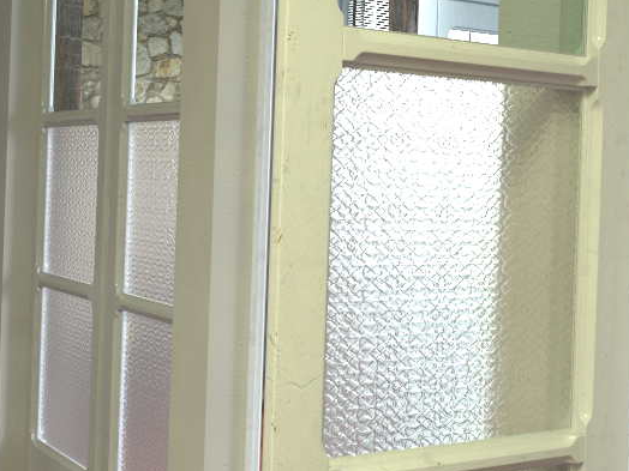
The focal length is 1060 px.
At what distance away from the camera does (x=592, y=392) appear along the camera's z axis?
1274 millimetres

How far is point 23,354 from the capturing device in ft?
9.37

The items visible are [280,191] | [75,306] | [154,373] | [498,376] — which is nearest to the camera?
[280,191]

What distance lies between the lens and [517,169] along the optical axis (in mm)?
1206

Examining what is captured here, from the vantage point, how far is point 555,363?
4.13 ft

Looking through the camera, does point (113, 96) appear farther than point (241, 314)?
Yes

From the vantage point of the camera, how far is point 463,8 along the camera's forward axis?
114 cm

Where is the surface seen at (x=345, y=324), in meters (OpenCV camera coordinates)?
(0.03, 0.09, 1.08)

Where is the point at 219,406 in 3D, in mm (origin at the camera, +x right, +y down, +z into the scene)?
(-174, 310, 1936)

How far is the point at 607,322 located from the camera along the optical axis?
1282mm

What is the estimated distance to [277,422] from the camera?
1.02 m

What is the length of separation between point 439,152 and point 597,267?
0.86ft

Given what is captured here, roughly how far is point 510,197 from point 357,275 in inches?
8.9

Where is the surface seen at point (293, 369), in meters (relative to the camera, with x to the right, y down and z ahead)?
(-0.02, 0.13, 1.02)

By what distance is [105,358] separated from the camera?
246cm

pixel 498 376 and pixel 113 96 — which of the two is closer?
pixel 498 376

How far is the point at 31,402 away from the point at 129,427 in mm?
575

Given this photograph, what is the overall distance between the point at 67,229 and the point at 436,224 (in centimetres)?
172

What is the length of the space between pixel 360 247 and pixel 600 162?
1.14 ft

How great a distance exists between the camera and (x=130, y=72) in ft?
7.85

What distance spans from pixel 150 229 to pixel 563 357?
1231 mm

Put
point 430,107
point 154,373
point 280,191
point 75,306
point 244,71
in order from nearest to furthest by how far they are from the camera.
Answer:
point 280,191 < point 430,107 < point 244,71 < point 154,373 < point 75,306

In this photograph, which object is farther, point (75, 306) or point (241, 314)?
point (75, 306)
